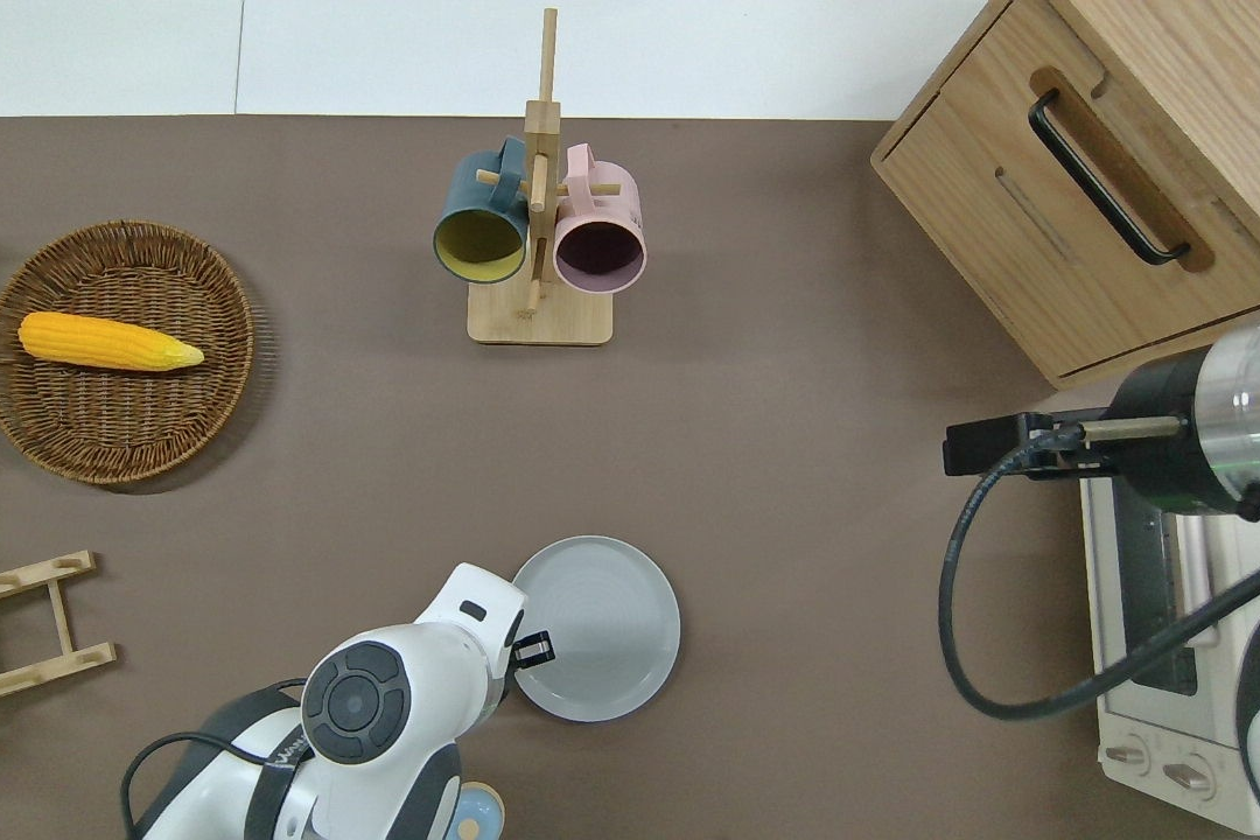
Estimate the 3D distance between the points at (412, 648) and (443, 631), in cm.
8.6
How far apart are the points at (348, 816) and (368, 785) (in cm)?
2.6
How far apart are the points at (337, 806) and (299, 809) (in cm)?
3.7
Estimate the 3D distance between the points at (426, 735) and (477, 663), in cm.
9.4
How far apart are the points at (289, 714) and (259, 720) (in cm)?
2.0
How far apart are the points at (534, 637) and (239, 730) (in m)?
0.277
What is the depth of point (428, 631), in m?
0.560
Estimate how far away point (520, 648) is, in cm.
72.7
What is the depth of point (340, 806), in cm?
49.2
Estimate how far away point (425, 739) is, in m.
0.506
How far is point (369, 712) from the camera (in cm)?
48.4
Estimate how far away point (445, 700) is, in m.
0.521
